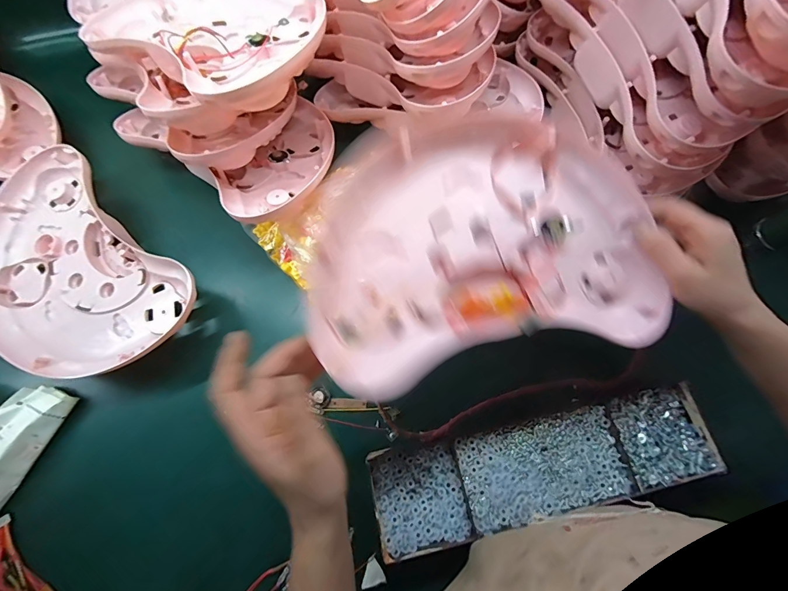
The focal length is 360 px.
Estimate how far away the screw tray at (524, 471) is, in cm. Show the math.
Edge pixels: (375, 510), (706, 425)
True size ~ 38.9 cm
Size in the image = sqrt((706 - 375)**2 + (510 - 425)**2) = 342 px
Depth = focal length * true size / size in the image = 360 * 38.9 / 342 = 40.9 cm
